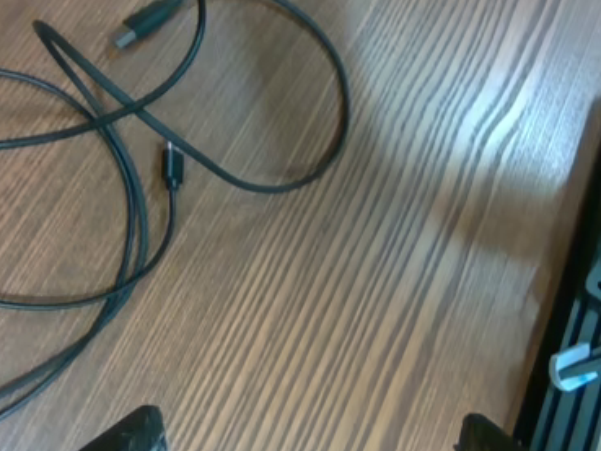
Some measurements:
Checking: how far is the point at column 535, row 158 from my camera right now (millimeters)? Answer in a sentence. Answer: I'd say 410 millimeters.
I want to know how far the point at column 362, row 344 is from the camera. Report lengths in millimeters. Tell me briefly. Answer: About 339 millimeters.
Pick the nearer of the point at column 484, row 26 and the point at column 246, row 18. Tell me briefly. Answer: The point at column 246, row 18, I think.
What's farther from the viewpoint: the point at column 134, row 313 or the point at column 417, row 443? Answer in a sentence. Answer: The point at column 417, row 443 is further away.
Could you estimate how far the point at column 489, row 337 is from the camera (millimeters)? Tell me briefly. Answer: Around 372 millimeters.
